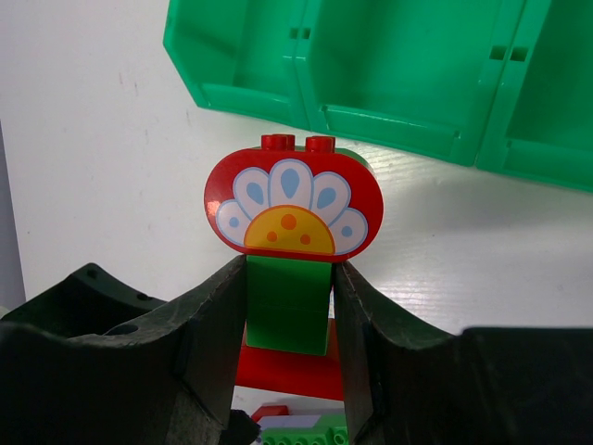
- Which is nearer to the camera, would you say: the point at (122, 303) or the point at (442, 39)?
- The point at (122, 303).
- Can you tell how far the point at (313, 23) is from the camera? Roughly is fine.
- Looks like 218 mm.
- Can you tell how far the point at (560, 35) is from the camera? Roughly is fine.
- 227 mm or so.
- Which would the camera see as farther away: the point at (87, 281) or the point at (340, 192)?
- The point at (87, 281), I'd say.
- Is the separation between the point at (134, 119) and the camera under 600 mm?
- yes
- What's the spatial distance between the point at (442, 39) and the point at (313, 23)? Roughly is fine.
- Roughly 101 mm in a straight line.
